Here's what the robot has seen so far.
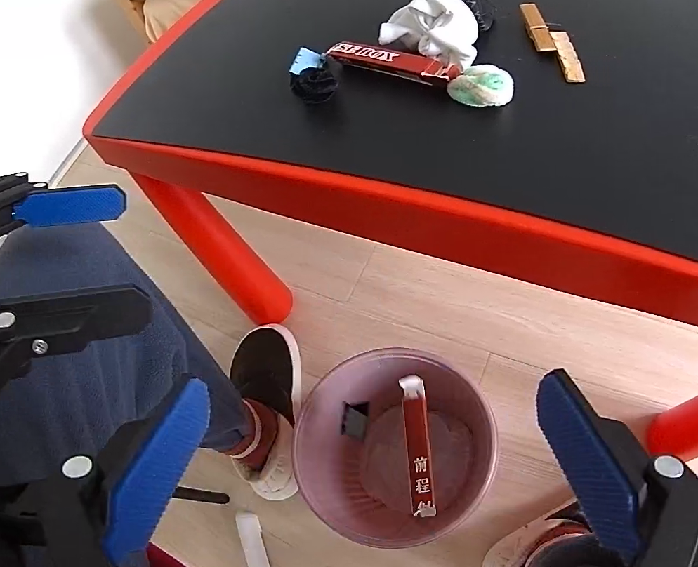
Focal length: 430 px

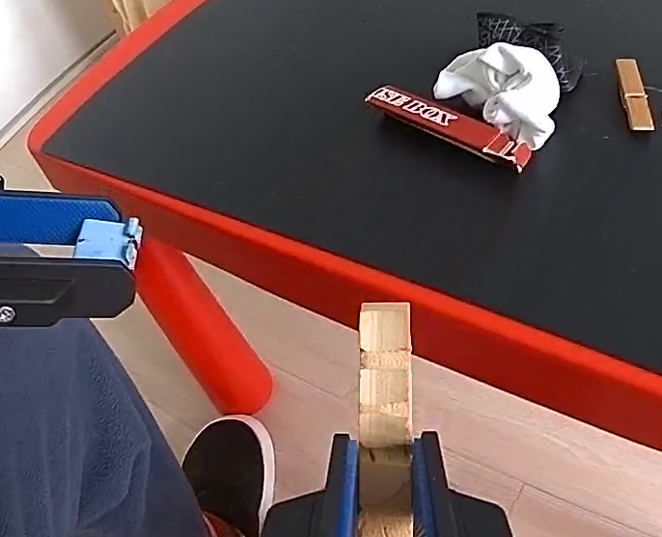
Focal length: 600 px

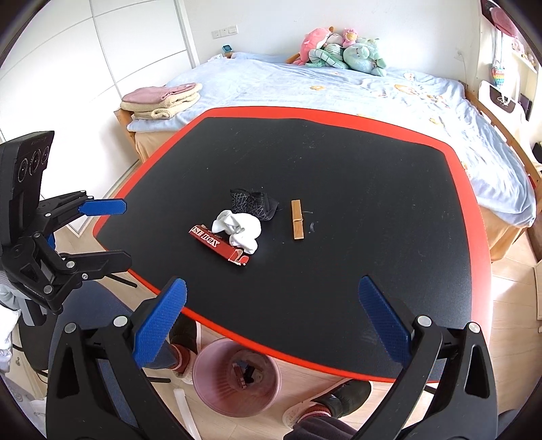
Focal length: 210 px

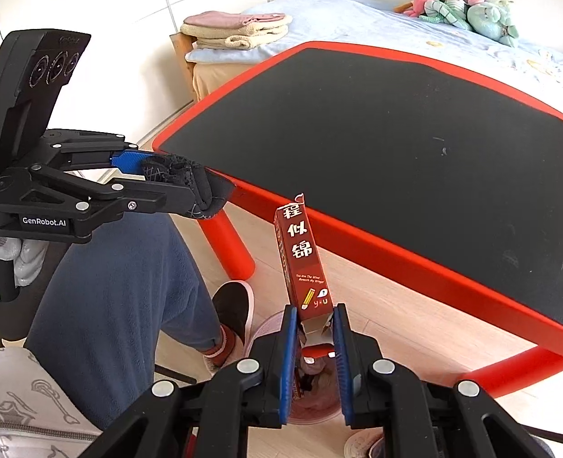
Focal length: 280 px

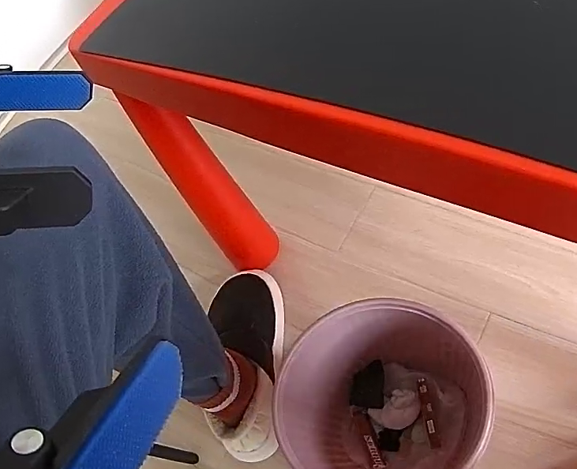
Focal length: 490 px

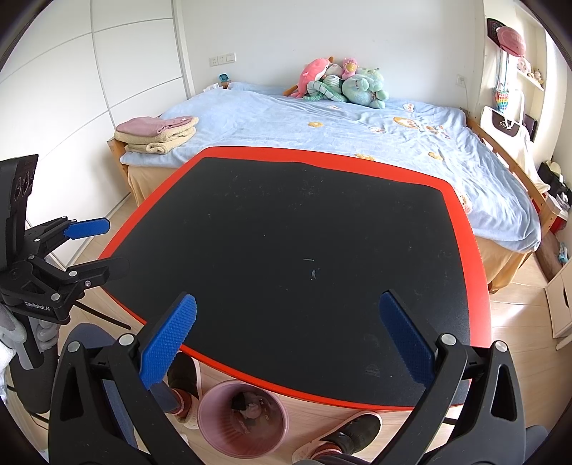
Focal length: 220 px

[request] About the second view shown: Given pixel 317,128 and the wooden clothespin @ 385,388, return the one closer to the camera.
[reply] wooden clothespin @ 385,388
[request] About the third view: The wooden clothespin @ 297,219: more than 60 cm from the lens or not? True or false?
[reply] False.
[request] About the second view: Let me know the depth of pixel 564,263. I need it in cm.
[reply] 24.0
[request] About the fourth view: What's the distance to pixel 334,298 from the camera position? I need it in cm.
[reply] 69.6
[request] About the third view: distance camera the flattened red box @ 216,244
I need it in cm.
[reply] 25.6
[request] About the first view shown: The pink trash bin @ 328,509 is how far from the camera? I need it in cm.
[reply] 40.4
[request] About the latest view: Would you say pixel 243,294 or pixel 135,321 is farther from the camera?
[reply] pixel 135,321
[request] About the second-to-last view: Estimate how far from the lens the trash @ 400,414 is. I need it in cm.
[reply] 56.8
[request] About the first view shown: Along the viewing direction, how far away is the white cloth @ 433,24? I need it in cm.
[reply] 22.8
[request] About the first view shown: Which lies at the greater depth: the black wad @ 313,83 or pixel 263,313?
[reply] pixel 263,313
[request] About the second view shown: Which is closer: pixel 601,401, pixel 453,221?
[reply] pixel 601,401
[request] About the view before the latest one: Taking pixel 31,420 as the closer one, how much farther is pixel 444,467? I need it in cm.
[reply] 27.7
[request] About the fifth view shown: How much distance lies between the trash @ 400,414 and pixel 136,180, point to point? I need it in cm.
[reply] 71.9
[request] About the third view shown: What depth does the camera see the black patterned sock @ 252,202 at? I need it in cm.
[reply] 26.7
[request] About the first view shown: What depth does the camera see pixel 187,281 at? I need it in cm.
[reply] 86.8
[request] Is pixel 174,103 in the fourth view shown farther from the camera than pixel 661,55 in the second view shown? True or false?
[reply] True.
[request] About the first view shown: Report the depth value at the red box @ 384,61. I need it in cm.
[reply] 24.4
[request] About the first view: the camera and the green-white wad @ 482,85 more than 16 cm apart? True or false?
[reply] True.
